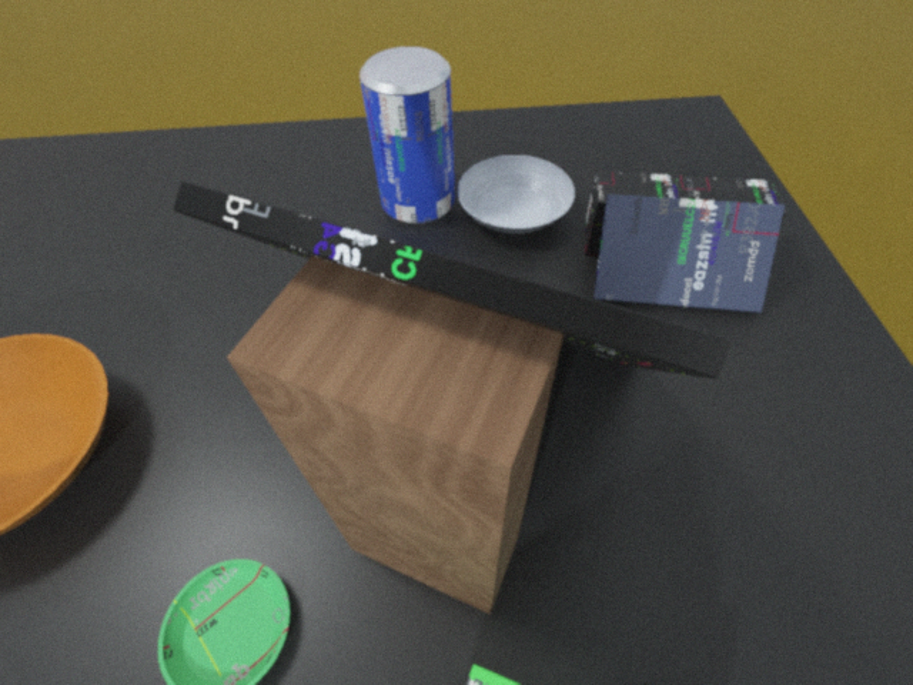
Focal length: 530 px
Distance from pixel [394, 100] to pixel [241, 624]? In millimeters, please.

336 mm

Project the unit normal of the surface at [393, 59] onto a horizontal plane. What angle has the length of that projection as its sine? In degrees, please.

0°

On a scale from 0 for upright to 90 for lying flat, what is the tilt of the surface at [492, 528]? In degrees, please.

0°

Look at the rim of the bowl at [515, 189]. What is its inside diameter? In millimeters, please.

96 mm

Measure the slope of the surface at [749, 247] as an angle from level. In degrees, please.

52°

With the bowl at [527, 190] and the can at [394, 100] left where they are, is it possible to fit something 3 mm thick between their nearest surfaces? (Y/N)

Y

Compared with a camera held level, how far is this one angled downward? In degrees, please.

53°

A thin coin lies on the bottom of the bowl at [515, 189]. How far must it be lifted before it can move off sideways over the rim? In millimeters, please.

20 mm

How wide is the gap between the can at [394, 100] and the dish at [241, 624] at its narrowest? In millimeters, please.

288 mm

